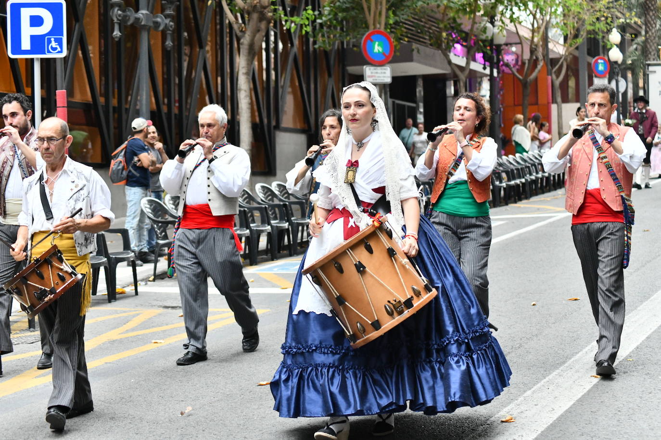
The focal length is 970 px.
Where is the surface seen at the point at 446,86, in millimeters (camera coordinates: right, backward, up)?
(4571, -38094, 5272)

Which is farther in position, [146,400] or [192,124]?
[192,124]

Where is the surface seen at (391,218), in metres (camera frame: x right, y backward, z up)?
(0.32, -5.04, 0.01)

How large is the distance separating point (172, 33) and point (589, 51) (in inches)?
1616

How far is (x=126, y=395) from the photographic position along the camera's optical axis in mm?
6199

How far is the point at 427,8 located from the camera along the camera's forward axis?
25391 millimetres

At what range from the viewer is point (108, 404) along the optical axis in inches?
235

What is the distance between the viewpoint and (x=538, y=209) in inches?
784

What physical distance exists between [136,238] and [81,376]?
7.45 metres

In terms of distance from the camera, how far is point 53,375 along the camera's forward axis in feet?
17.8

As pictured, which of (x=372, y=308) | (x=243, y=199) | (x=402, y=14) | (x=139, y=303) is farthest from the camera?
(x=402, y=14)

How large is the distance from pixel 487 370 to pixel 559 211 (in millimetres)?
14730

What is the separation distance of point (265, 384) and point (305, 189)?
1406 millimetres

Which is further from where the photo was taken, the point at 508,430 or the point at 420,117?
the point at 420,117

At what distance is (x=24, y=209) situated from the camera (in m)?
5.87

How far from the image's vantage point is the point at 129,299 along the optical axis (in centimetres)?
1048

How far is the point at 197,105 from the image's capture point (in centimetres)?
2170

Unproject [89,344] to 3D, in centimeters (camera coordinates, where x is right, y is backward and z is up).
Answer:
(-201, -808, -104)

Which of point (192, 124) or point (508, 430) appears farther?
point (192, 124)

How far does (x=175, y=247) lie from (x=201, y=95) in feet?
49.0

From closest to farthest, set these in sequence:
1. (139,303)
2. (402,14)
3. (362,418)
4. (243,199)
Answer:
(362,418) → (139,303) → (243,199) → (402,14)

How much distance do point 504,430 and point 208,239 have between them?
3.02 m

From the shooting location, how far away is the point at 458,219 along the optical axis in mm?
6762
